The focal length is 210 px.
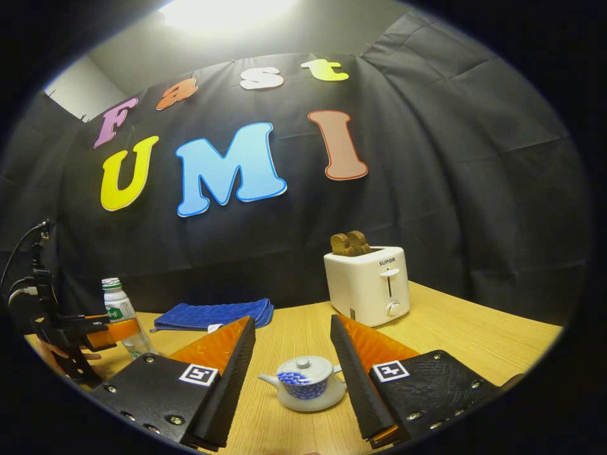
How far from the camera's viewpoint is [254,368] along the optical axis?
0.828 ft

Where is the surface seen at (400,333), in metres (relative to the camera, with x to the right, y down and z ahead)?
(0.179, 0.211, 0.283)

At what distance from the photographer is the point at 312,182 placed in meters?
0.618

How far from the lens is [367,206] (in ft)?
2.068

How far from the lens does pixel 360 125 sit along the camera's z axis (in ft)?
2.204

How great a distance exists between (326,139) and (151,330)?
0.897 meters

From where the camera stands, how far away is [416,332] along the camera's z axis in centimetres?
26.9

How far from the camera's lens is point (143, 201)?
0.543 metres

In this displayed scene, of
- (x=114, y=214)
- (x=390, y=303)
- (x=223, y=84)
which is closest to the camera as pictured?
(x=390, y=303)

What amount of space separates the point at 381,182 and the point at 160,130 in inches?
35.41

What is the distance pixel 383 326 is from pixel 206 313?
18.77 inches

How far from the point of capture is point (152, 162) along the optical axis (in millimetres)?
563

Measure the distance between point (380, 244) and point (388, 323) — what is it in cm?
32.8

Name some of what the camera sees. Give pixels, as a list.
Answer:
- lidded teapot [303,383]
- table [467,328]

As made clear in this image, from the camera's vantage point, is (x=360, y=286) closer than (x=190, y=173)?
Yes

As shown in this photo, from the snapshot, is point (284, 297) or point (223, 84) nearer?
point (284, 297)

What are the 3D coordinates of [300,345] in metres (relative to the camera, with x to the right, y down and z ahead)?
(0.000, 0.255, 0.326)

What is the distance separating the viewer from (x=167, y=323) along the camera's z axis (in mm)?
394
